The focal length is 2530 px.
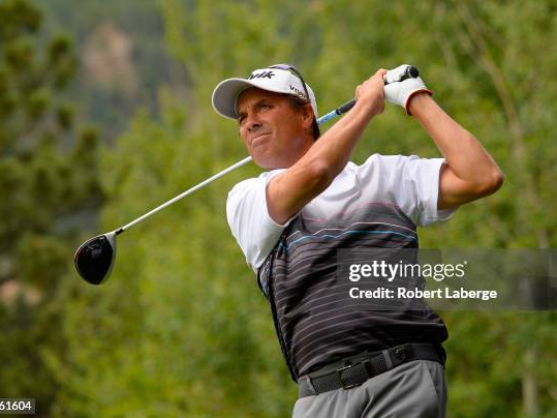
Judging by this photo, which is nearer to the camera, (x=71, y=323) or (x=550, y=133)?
(x=550, y=133)

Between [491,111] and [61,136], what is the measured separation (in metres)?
25.1

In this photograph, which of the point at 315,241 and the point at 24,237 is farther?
the point at 24,237

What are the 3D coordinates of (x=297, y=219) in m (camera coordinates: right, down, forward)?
(0.06, 0.03, 7.99)

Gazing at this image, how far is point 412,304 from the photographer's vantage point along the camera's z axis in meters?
7.60

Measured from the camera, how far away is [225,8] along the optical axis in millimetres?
55220

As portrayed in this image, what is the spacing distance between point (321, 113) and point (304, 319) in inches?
1111

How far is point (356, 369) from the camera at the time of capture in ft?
24.7

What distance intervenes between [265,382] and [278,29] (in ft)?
59.8

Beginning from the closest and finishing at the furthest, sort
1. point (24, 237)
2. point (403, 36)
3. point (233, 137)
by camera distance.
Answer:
point (403, 36) < point (233, 137) < point (24, 237)

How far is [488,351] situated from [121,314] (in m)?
24.9

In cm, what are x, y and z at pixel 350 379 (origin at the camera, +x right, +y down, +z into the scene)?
(22, 51, 754)

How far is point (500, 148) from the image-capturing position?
110 feet

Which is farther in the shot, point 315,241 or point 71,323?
point 71,323

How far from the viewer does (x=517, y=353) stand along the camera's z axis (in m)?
32.6

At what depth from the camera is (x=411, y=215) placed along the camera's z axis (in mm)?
7851

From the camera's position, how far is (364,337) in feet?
24.7

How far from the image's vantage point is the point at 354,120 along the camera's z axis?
297 inches

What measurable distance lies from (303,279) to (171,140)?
58.7 m

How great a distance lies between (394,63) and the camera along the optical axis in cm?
3912

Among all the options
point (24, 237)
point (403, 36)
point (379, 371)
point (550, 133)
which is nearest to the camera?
point (379, 371)

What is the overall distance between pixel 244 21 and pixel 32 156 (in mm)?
11884

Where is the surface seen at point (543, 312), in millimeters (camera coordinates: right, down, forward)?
(3229, 1268, 30935)
